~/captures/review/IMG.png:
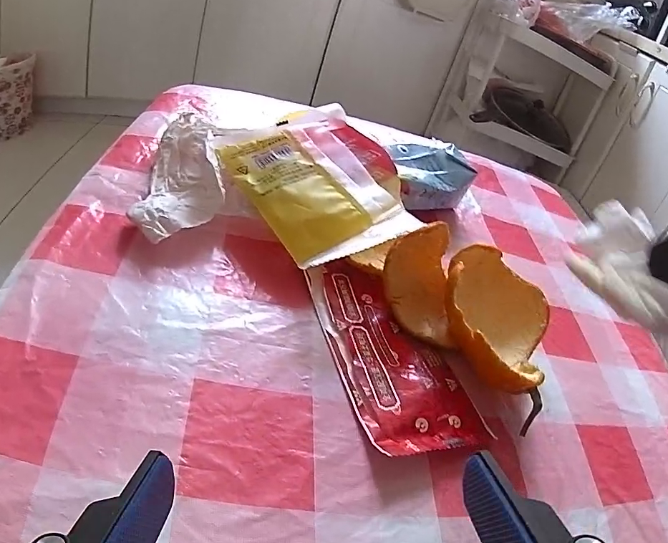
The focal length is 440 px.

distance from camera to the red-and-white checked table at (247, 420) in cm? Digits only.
17.7
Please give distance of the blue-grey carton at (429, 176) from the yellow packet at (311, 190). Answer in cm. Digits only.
12.3
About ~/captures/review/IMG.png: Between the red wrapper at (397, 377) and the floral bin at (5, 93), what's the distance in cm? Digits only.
141.7
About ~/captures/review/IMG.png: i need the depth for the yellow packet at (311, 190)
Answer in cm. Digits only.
26.7
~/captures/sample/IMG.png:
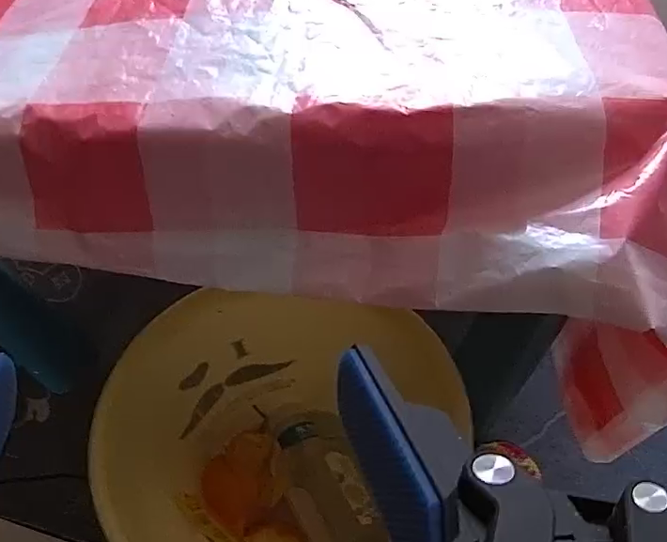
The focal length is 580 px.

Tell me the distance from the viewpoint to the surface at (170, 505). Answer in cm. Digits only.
37.7
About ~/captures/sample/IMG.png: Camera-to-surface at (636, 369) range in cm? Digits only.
28.7
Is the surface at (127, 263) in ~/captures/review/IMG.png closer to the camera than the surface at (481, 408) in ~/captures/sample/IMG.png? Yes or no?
Yes
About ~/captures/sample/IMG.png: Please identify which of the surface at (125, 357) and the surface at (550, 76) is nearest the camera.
surface at (550, 76)
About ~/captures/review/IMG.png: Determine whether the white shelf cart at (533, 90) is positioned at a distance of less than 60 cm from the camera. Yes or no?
No
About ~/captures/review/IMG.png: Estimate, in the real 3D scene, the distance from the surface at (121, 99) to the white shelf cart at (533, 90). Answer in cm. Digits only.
128.6
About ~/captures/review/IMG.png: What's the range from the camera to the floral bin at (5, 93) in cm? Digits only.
98.5
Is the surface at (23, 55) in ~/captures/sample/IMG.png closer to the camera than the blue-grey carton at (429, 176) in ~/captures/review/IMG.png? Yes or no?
Yes
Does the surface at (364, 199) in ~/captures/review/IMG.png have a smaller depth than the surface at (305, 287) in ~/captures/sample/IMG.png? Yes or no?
No
